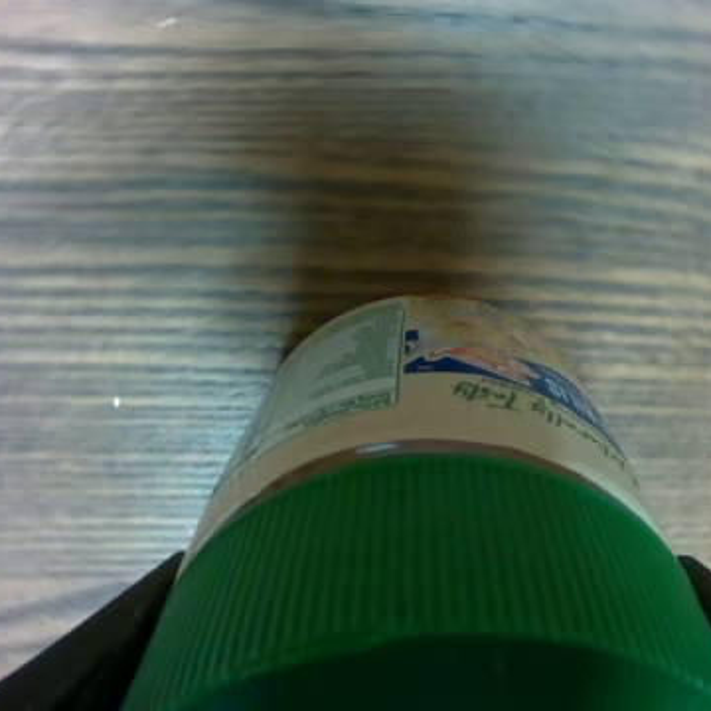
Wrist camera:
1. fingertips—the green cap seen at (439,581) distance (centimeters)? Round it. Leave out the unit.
4
